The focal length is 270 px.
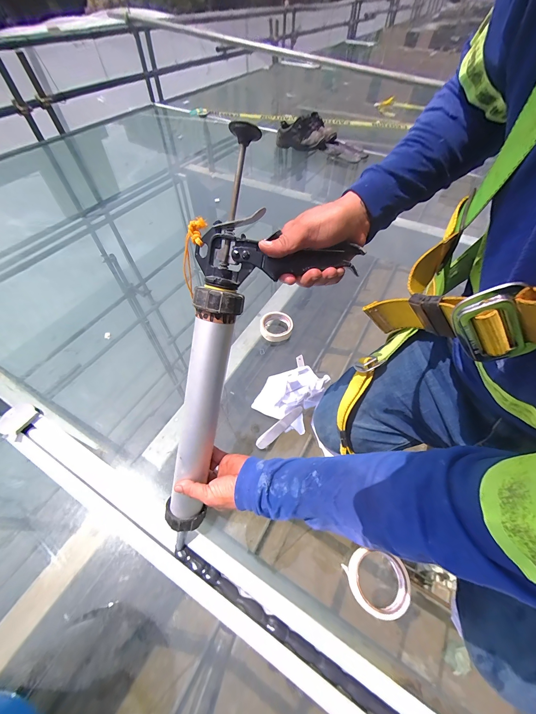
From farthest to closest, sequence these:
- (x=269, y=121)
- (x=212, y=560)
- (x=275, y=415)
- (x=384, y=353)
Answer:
1. (x=269, y=121)
2. (x=212, y=560)
3. (x=275, y=415)
4. (x=384, y=353)

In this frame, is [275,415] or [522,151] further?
[275,415]

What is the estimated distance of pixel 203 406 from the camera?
387 mm

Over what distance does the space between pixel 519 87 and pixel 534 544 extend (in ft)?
1.025

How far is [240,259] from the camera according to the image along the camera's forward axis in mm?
334

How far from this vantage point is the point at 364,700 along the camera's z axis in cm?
38.5

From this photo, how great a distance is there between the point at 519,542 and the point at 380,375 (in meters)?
0.321

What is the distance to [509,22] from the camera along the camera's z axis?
0.188 metres

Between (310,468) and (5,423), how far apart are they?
69.0 cm

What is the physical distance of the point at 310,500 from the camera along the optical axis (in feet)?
0.985

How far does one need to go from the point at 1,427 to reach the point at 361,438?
0.760m

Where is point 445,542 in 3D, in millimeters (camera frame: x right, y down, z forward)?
(135, 141, 204)

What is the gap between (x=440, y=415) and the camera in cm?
41.4

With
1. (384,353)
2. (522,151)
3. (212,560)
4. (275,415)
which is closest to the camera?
(522,151)

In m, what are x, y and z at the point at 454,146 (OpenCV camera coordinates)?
(0.215, -0.243, 0.309)

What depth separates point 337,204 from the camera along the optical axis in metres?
0.304

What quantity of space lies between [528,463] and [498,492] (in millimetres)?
25

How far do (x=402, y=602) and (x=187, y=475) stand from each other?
15.70 inches

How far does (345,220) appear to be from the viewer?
296mm

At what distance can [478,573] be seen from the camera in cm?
18.6

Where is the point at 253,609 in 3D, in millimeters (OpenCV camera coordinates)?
(-24, 412, 436)

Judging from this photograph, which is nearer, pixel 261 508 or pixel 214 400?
pixel 261 508

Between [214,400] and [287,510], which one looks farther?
[214,400]
